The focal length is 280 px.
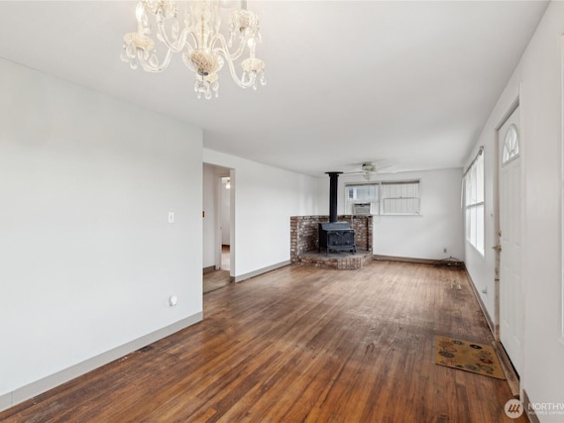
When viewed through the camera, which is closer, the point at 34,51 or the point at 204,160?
the point at 34,51

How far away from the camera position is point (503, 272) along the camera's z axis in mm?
2705

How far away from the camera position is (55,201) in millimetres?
2157

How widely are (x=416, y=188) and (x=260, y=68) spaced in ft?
23.3

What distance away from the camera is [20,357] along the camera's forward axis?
6.46 feet

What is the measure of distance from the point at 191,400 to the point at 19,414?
43.5 inches

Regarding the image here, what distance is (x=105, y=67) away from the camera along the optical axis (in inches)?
80.9

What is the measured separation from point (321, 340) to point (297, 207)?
4910 mm

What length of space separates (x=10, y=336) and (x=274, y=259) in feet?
16.4

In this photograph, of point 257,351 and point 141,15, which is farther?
point 257,351

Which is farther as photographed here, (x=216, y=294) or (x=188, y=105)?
(x=216, y=294)

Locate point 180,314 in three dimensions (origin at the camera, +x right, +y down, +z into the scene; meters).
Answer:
(-1.15, 1.17, 3.20)

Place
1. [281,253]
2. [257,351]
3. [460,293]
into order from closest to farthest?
[257,351] → [460,293] → [281,253]

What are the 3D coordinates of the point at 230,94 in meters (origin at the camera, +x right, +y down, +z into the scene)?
(-0.46, -1.04, 2.52)

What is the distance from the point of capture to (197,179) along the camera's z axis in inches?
135

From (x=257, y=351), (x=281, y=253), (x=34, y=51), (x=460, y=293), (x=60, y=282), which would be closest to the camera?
(x=34, y=51)

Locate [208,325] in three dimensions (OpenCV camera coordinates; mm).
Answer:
(-869, 1347, 3331)

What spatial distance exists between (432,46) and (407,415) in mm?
2371

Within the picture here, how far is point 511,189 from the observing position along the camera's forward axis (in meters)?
2.44

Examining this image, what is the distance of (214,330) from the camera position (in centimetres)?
319

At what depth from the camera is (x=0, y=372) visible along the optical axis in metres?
1.88

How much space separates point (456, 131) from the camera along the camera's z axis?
3725 millimetres

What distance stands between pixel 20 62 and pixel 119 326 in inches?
87.4
